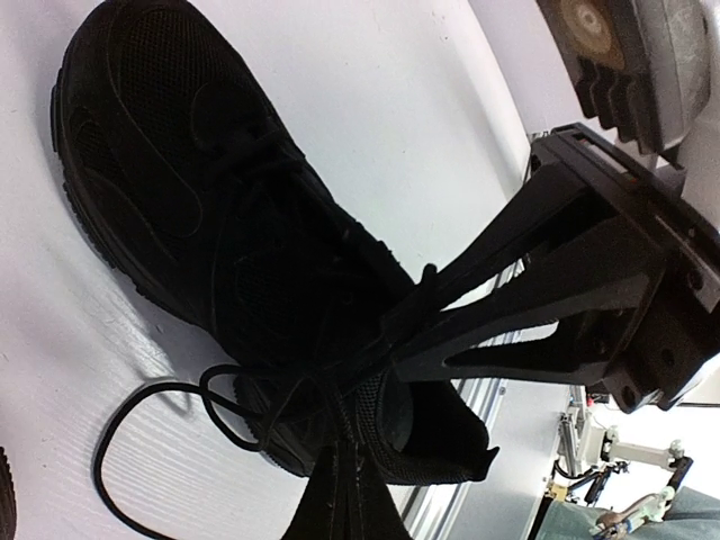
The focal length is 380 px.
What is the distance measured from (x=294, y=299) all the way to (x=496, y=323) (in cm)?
6.6

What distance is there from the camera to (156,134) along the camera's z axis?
108mm

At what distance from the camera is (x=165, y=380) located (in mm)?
167

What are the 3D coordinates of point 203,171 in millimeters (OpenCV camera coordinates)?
(-48, -30, 116)

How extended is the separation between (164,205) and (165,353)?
8.7 centimetres

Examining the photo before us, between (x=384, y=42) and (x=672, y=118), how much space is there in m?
0.304

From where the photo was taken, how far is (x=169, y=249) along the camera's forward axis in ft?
0.397

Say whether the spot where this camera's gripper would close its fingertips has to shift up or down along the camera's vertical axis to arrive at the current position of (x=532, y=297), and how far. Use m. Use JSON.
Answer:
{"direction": "up", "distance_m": 0.043}

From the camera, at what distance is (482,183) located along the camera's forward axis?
0.434 m

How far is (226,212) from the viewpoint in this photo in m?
0.120

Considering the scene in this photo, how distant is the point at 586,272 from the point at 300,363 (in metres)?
0.099

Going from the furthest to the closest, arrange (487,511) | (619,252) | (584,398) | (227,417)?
(584,398)
(487,511)
(227,417)
(619,252)

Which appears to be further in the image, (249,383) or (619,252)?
(249,383)

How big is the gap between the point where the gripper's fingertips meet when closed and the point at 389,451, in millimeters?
67

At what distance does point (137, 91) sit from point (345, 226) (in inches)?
3.38

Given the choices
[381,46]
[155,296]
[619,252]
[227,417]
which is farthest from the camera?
[381,46]

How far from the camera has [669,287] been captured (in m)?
0.085

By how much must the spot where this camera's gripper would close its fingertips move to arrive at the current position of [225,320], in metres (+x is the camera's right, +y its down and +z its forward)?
(-0.044, -0.032, 0.035)

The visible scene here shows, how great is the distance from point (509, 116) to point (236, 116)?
532 millimetres

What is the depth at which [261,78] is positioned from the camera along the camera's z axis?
213 mm

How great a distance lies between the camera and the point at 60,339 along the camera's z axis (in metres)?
0.131

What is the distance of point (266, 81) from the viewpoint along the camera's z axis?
8.48 inches

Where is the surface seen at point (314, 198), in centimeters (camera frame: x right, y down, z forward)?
(-1.3, -2.3, 13.2)

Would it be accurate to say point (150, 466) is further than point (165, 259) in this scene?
Yes

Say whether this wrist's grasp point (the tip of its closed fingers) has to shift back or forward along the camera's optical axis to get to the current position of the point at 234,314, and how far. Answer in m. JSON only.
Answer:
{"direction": "forward", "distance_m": 0.034}

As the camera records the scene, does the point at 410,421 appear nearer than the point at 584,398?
Yes

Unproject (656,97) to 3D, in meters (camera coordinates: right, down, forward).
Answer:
(0.061, -0.033, 0.054)
